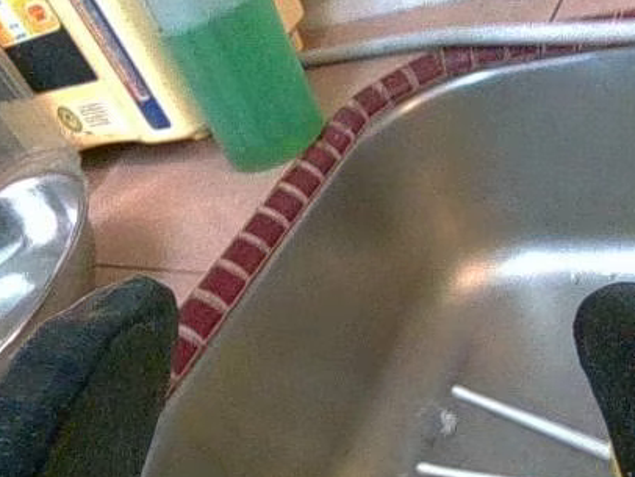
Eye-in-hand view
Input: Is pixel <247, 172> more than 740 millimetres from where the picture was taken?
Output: No.
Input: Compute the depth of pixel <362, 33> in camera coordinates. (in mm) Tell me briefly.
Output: Around 438 millimetres.
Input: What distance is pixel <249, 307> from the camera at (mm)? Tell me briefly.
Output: 282 millimetres, roughly.
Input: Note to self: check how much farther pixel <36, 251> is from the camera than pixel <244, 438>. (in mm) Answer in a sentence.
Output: Pixel <36, 251> sits 65 millimetres further back.
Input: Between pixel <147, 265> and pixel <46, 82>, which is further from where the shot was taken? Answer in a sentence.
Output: Pixel <46, 82> is further.
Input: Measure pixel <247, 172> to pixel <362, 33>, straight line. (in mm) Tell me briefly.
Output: Best guess: 156 millimetres.
